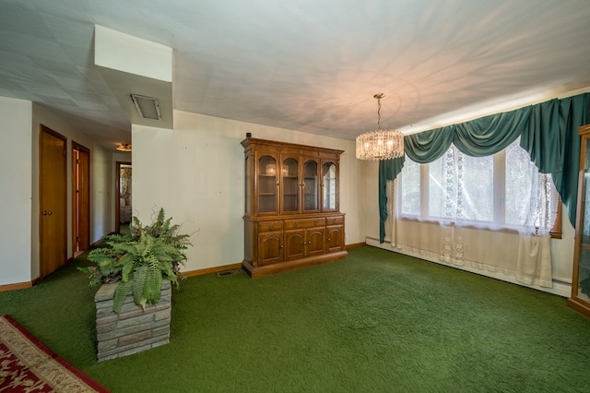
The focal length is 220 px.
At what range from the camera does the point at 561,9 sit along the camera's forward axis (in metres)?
1.41

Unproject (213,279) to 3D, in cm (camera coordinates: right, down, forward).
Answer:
(-118, 119, 314)

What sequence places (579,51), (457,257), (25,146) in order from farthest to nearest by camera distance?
(457,257)
(25,146)
(579,51)

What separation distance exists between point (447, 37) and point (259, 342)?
2.83m

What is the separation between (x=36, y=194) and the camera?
2.87 meters

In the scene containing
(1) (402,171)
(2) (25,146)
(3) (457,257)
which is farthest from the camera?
(1) (402,171)

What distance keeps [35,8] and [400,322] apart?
367 cm

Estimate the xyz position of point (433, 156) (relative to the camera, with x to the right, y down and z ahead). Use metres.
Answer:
(2.39, -0.69, 3.75)

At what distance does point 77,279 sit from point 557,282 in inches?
245

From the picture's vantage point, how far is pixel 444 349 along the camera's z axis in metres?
1.75

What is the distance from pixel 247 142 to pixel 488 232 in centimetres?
385

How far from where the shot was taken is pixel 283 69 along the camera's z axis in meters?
2.12

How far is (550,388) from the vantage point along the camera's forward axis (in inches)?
55.1

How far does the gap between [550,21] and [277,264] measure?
358 cm

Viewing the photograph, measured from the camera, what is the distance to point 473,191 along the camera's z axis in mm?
3375

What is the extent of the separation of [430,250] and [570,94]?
2694mm

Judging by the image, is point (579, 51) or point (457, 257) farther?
point (457, 257)

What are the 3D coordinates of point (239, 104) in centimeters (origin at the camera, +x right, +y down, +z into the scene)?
(-76, -125, 297)

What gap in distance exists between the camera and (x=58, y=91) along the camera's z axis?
2.55 meters

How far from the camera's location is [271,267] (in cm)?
332

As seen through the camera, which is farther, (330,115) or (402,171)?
(402,171)

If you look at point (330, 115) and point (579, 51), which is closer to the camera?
point (579, 51)

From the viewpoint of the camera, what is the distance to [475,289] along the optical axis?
2.83 m
